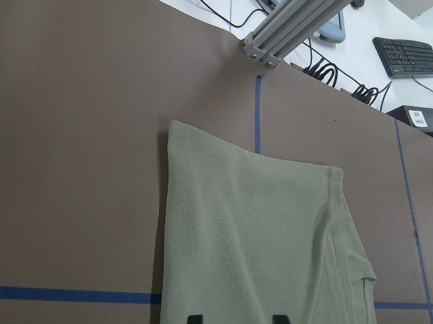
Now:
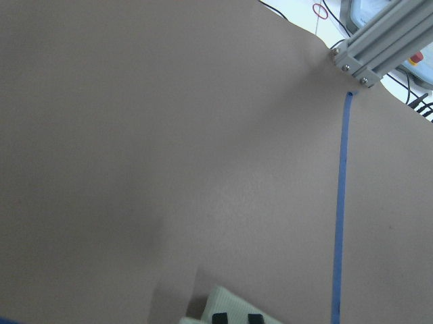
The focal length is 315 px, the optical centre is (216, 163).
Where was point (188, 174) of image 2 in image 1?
[145, 171]
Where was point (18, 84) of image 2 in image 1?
[4, 132]
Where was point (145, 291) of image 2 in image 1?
[132, 257]
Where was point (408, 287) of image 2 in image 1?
[309, 215]
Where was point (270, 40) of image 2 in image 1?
[190, 42]
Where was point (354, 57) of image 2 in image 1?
[258, 47]
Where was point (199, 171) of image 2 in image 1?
[153, 167]
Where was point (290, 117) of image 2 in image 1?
[214, 107]
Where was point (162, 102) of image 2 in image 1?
[114, 119]
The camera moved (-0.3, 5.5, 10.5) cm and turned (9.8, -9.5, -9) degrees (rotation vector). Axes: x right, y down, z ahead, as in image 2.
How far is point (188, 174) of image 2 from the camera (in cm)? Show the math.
In image 1: (145, 171)
Lens distortion: small
Corrected for the turn = (145, 171) rotated by (-9.8, 9.5, 9) degrees = (193, 218)
Disparity in y = 218 - 174 = 44 px
Pixels from centre = 218 - 163 = 55 px
Depth = (focal length * move down - pixels from centre * move ahead) / disparity = (315 * 5.5 - 55 * 10.5) / 44 = (1732.5 - 577.5) / 44 = 1155 / 44 = 26.2 cm
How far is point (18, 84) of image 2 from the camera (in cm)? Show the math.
In image 1: (4, 132)
Lens distortion: small
Corrected for the turn = (4, 132) rotated by (-9.8, 9.5, 9) degrees = (77, 160)
Disparity in y = 160 - 84 = 76 px
Pixels from centre = 160 - 163 = -3 px
Depth = (focal length * move down - pixels from centre * move ahead) / disparity = (315 * 5.5 - (-3) * 10.5) / 76 = (1732.5 - (-31.5)) / 76 = 1764 / 76 = 23.2 cm
